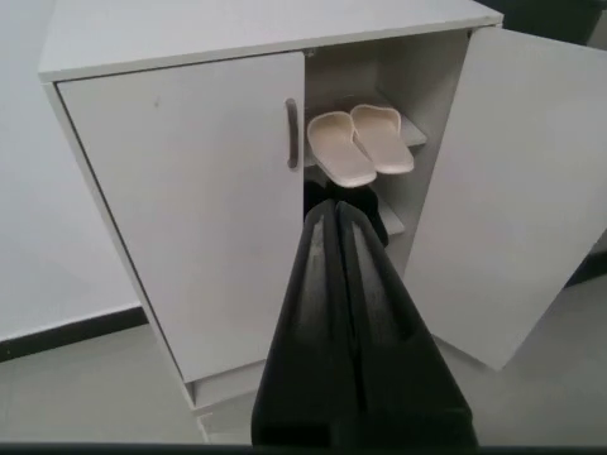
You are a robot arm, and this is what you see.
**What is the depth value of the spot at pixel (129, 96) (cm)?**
42.3cm

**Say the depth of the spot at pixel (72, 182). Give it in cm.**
78.4cm

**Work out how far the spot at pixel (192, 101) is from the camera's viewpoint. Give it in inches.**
17.7in

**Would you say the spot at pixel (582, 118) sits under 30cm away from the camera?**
no

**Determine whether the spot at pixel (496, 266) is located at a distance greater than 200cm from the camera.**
no

